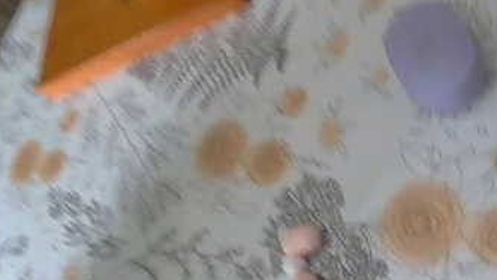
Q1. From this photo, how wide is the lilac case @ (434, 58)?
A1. about 4.1 cm

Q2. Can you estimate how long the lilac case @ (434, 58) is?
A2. about 6.2 cm

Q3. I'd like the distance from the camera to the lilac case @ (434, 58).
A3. about 27.9 cm

